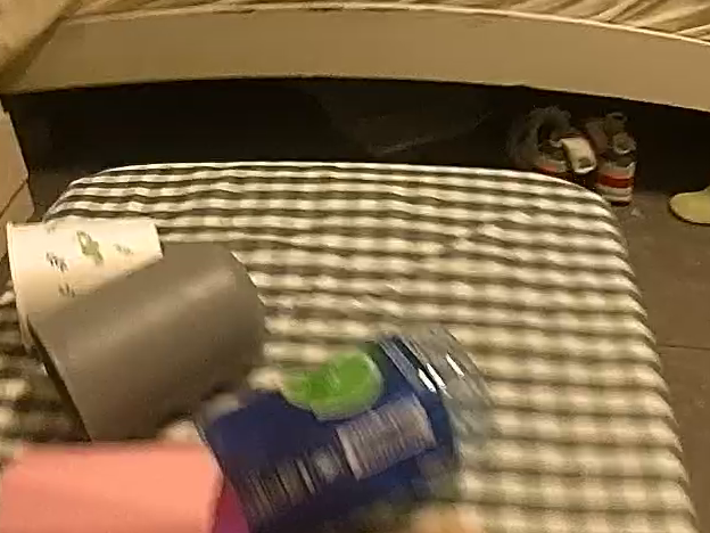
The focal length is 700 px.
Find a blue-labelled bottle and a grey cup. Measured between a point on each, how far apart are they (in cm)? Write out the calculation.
Blue-labelled bottle: at (341, 449), depth ≈ 25.6 cm
Grey cup: at (159, 335), depth ≈ 31.0 cm
Difference across the image ≈ 8.8 cm
Depth difference = 31.0 - 25.6 = 5.4 cm
Total distance = √(difference across the image² + depth difference²) = √(8.8² + 5.4²) = 10.3 cm
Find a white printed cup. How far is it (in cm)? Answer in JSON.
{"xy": [85, 261], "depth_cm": 34.7}
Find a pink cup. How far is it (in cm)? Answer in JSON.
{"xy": [114, 523], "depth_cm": 24.5}
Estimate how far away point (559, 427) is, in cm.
32.3
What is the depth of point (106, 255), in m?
0.351
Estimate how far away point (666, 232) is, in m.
1.193
